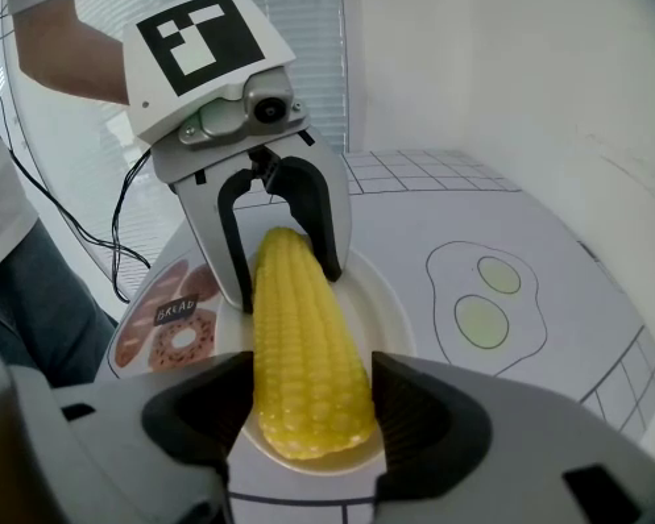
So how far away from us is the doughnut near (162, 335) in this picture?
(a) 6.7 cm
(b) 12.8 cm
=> (b) 12.8 cm
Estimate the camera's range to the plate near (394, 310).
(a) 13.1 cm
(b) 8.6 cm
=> (a) 13.1 cm
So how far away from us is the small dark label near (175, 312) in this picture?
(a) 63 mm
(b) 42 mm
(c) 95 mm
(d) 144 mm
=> (d) 144 mm
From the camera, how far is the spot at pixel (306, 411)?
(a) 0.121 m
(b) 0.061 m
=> (b) 0.061 m
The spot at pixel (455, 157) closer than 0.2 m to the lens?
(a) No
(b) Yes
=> (a) No
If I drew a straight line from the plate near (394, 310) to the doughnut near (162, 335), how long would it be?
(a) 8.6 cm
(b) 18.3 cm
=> (b) 18.3 cm
